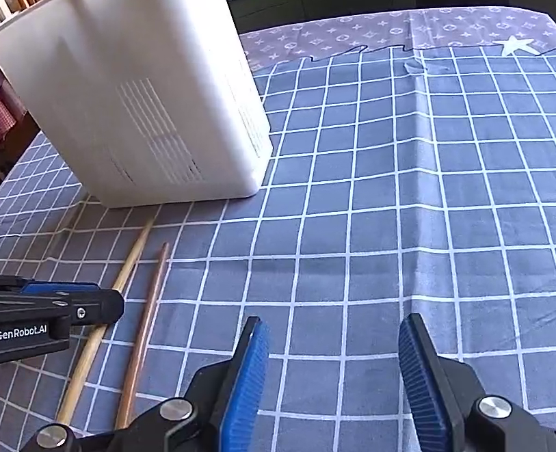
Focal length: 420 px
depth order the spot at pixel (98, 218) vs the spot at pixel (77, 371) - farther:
The spot at pixel (98, 218).
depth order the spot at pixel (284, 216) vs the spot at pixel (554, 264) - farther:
The spot at pixel (284, 216).
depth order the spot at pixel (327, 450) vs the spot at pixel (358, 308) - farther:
The spot at pixel (358, 308).
